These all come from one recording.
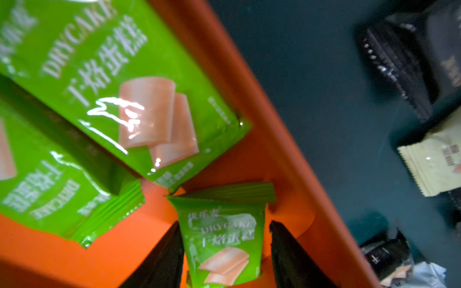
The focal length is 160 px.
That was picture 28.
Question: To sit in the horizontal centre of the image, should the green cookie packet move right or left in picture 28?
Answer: right

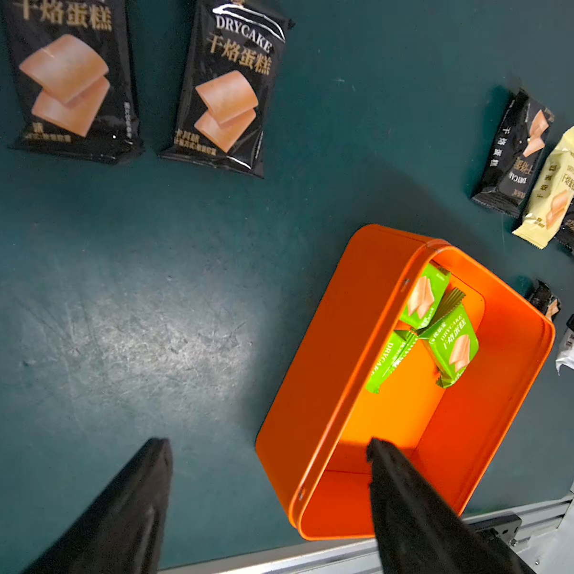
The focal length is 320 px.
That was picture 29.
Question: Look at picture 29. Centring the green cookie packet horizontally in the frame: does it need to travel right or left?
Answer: left

